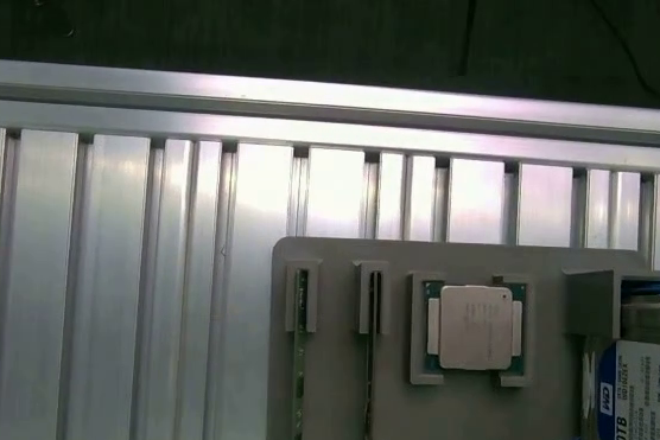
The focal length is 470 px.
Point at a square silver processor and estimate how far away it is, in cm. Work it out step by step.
Position in the image: (476, 313)
Opposite edges: (476, 286), (476, 369)
Size in the image = 369 - 286 = 83 px
True size ≈ 4.2 cm
Depth = focal length · true size / size in the image = 470 · 4.2 / 83 = 23.8 cm
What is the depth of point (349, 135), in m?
0.263
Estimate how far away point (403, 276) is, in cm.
25.1
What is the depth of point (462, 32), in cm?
115.4
